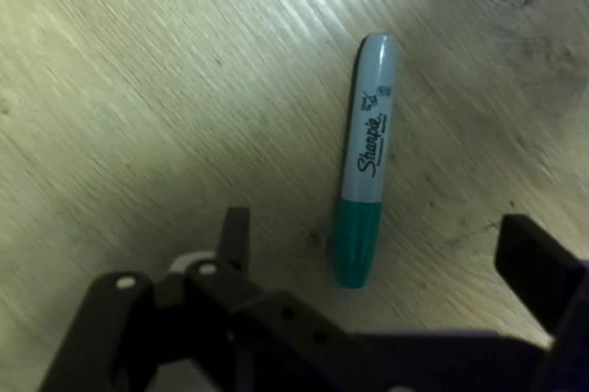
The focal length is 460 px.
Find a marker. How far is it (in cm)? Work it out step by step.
Position in the image: (365, 160)
Opposite edges: (346, 287), (382, 33)
Apparent size = sqrt((382 - 346)**2 + (287 - 33)**2) = 257 px
Actual size ~ 13.4 cm
Depth = focal length * actual size / apparent size = 460 * 13.4 / 257 = 24.0 cm
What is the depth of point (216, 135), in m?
0.246
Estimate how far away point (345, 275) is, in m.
0.252
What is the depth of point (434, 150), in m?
0.251
